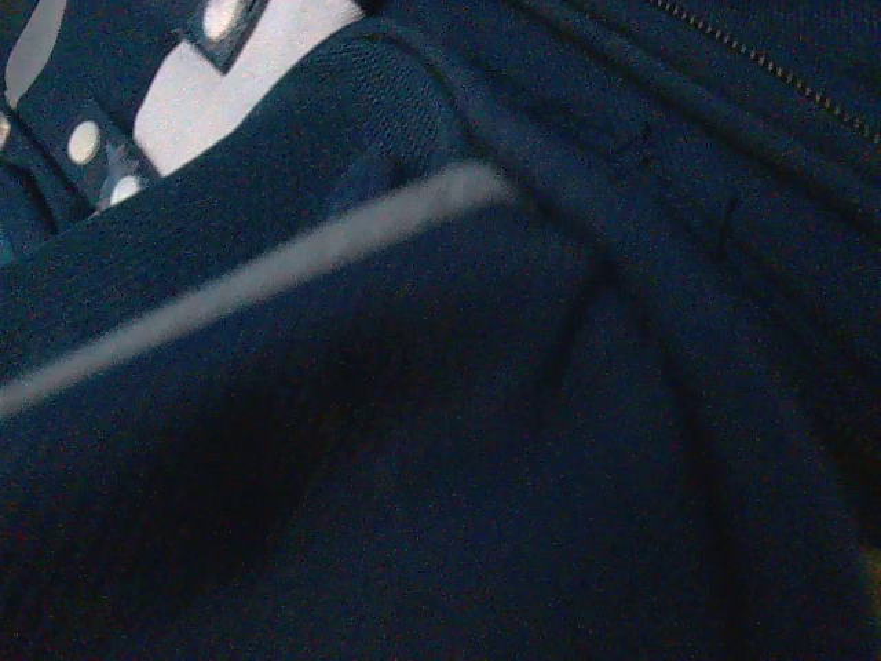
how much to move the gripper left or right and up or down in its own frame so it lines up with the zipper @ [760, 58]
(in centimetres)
Shift 8.0 centimetres right and 7.6 centimetres up.

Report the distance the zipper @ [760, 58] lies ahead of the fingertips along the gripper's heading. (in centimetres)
Roughly 8.7 centimetres ahead of the tips.

